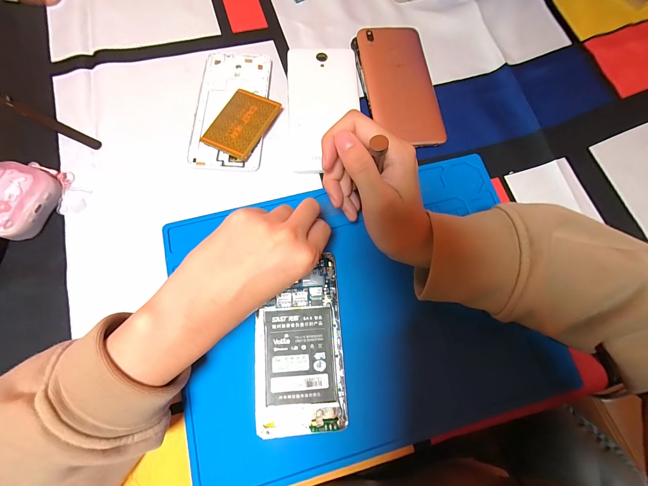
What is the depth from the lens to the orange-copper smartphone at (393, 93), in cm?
30.3
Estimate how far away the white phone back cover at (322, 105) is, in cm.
29.4
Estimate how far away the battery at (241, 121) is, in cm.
28.4
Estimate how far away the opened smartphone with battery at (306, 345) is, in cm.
23.1
